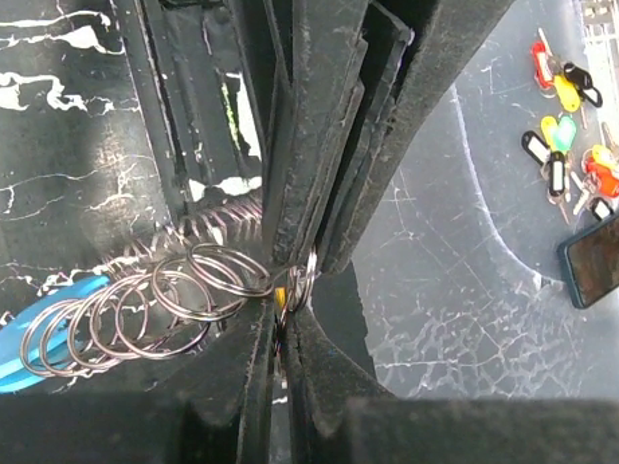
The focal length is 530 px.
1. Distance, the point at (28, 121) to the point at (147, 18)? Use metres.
I get 0.107 metres.
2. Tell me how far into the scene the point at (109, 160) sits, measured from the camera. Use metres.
Its depth is about 0.336 metres.
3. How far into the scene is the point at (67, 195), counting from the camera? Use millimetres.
About 322 millimetres.
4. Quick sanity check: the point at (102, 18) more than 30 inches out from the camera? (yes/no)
No
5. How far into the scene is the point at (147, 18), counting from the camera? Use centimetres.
The depth is 35.2 centimetres.
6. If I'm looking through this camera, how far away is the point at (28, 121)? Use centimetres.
Estimated at 31.1 centimetres.
